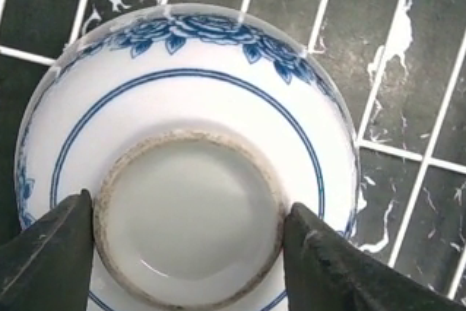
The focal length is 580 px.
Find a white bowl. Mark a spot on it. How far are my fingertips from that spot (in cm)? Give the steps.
Where the fingertips would meet: at (188, 214), depth: about 14.9 cm
White bowl: at (195, 118), depth: about 14.0 cm
Forward = object depth - fingertip depth = 14.0 - 14.9 = -0.9 cm
Right of the fingertips: about 0.2 cm
Down from the fingertips: about -2.4 cm
Total distance = sqrt(forward^2 + right^2 + down^2) = sqrt((-0.9)^2 + 0.2^2 + (-2.4)^2) = 2.6 cm
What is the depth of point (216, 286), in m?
0.143
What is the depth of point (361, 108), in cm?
24.4
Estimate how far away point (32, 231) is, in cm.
11.7
